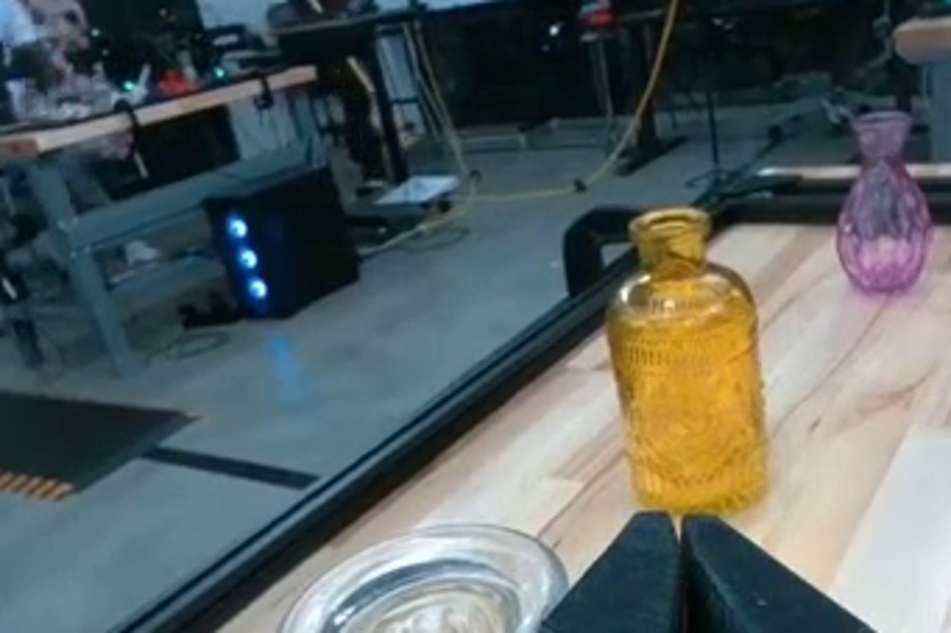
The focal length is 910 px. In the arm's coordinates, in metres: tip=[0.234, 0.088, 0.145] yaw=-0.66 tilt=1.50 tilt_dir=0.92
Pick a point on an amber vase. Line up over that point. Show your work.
Amber vase: pixel (684, 308)
Where the gripper would land: below the image
Gap right in the image ≈ 0.018 m
Gap up in the image ≈ 0.257 m
Image right, in the arm's axes = (cos(yaw), sin(yaw)) = (cos(-0.66), sin(-0.66)) = (0.790, -0.613)
Image up, in the arm's axes = (-sin(yaw), cos(yaw)) = (0.613, 0.790)
Move = gap right × image right + gap up × image up = 0.018 × (0.790, -0.613) + 0.257 × (0.613, 0.790) = (0.172, 0.192) m
Target = tip + move = (0.234, 0.088) + (0.172, 0.192) = (0.406, 0.280) m
Distance to move = √(0.172² + 0.192²) = 0.258 m
Lined up before moving (within 0.02 m)? 0.258 ≥ 0.02, so no
